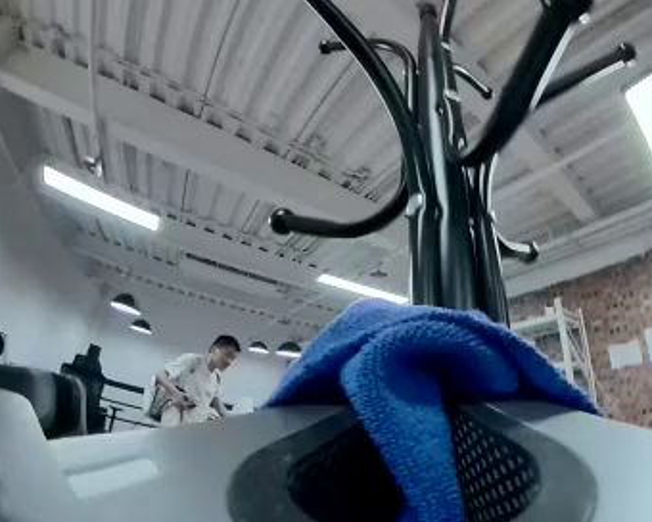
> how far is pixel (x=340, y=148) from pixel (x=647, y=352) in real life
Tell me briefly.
The actual distance between pixel (x=647, y=352) and pixel (x=340, y=148) is close to 3.38 metres.
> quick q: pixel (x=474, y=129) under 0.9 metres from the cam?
no
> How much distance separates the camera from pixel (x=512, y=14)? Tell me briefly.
Seen from the camera, pixel (x=512, y=14) lies at a depth of 1.07 metres.
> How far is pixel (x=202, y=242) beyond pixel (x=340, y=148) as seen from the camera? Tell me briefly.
With pixel (x=340, y=148) set to zero depth, pixel (x=202, y=242) sits at 1.86 metres.
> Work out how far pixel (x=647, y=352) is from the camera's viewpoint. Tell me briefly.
Looking through the camera, pixel (x=647, y=352) is about 1.50 metres away.
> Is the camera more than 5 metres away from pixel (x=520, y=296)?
no
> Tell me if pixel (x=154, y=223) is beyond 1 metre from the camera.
yes
